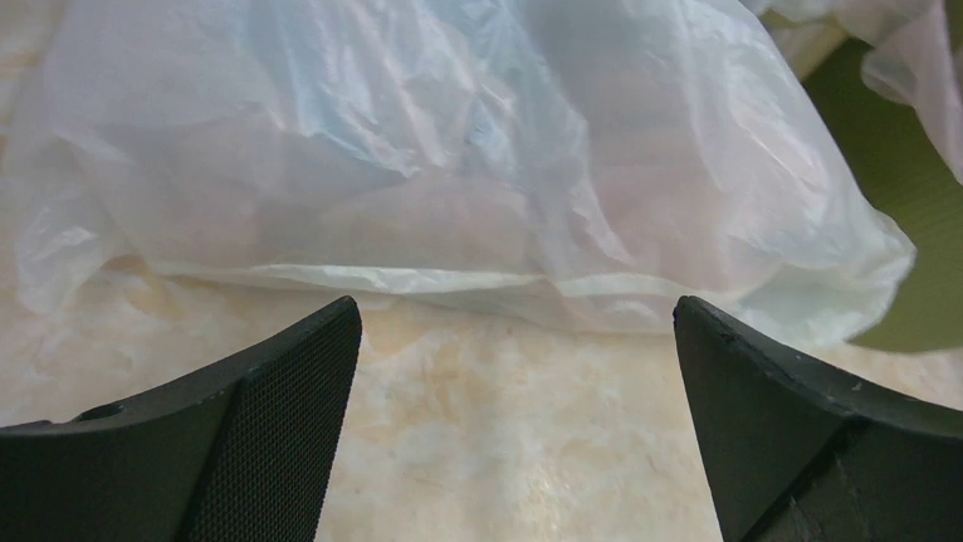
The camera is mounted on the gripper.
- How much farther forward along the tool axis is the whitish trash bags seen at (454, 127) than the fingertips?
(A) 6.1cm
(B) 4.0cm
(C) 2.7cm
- (A)
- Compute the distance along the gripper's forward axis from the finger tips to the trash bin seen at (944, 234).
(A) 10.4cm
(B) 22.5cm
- (A)
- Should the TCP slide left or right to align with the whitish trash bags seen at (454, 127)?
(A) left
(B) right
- (A)
